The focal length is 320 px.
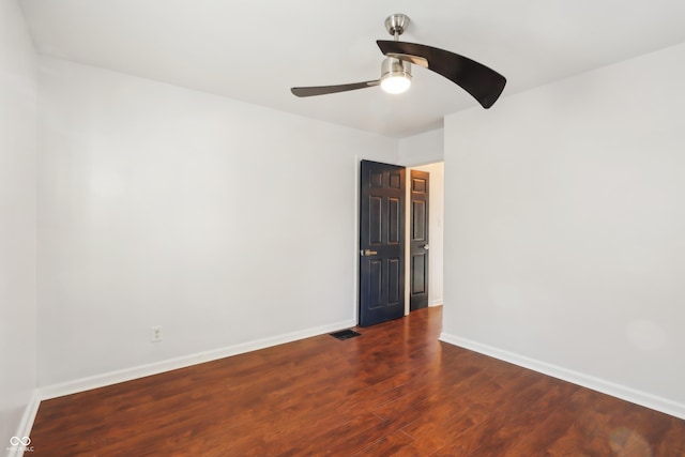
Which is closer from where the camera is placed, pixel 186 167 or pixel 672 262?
pixel 672 262

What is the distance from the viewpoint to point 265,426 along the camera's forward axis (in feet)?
6.99

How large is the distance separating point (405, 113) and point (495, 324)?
2.47 metres

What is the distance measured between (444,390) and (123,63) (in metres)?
3.68

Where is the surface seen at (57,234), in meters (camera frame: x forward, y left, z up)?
(2.45, 2.19, -0.05)

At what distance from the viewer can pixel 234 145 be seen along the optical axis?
10.8 ft

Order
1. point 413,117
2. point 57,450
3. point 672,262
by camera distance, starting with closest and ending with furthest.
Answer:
point 57,450
point 672,262
point 413,117

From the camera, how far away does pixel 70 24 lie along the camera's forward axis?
2.06 metres

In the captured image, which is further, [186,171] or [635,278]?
[186,171]

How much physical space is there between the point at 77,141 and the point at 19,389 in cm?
176

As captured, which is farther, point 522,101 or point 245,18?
point 522,101

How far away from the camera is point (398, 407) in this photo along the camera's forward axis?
2.35m

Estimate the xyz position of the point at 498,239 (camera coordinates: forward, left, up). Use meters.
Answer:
(3.27, -1.59, -0.11)

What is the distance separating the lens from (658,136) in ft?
7.75

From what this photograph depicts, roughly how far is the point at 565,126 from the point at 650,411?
2.28 m

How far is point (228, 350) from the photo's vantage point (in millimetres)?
3238

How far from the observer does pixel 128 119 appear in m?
2.73

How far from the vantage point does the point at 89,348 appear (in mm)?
2576

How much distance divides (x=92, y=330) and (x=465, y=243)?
3.58 metres

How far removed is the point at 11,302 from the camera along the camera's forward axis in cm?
177

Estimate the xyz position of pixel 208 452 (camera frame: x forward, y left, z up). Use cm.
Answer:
(188, 79, -131)

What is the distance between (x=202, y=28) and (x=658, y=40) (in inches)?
122

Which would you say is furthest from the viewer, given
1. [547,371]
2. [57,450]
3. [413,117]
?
[413,117]
